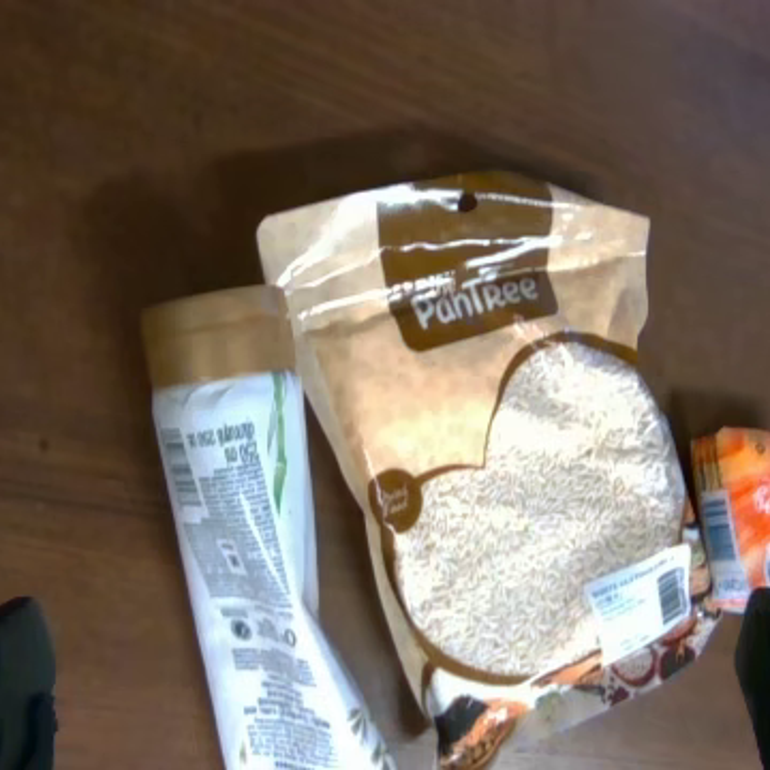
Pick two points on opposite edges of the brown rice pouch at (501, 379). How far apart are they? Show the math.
True size ≈ 22.5 cm
Edges: (432, 180), (613, 702)
Apparent size = √((613 - 432)² + (702 - 180)²) = 552 px
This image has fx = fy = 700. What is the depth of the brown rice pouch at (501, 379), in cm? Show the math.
Distance = focal length · true size / apparent size = 700 · 22.5 / 552 = 28.5 cm
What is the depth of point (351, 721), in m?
0.23
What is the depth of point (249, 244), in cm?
26.2
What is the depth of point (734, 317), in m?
0.33
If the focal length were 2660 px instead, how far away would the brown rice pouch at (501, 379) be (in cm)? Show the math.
Distance = focal length · true size / apparent size = 2660 · 22.5 / 552 = 108.4 cm
